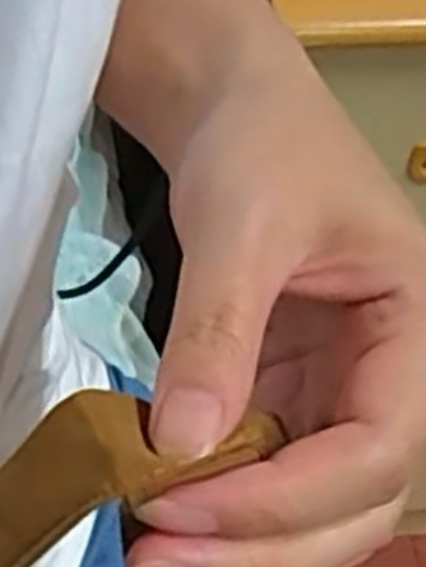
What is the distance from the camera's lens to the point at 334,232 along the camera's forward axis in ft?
0.783

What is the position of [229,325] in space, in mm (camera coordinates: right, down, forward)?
(3, 9, 220)

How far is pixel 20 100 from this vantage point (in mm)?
243

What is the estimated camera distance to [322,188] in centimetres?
24.0

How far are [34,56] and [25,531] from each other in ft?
0.352

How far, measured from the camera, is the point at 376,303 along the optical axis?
9.12 inches

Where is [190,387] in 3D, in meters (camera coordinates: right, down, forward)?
(-0.005, 0.021, 0.215)

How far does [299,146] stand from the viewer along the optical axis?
0.245 metres

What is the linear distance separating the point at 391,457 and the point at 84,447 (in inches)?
2.39

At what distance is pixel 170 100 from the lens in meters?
0.304

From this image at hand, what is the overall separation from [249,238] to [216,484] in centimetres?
5.4

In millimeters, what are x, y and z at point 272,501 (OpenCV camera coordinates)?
(11, 41, 203)

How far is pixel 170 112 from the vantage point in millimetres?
304

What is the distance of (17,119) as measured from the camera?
24.4cm

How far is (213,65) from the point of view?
28.9 cm
